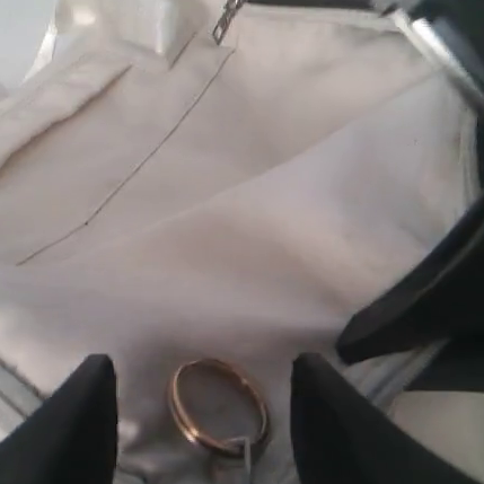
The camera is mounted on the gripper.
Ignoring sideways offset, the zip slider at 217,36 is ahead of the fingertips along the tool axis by 13.1 in.
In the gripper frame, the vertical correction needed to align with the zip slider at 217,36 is 2.8 in up.
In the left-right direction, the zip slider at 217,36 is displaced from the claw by 0.6 in to the right.
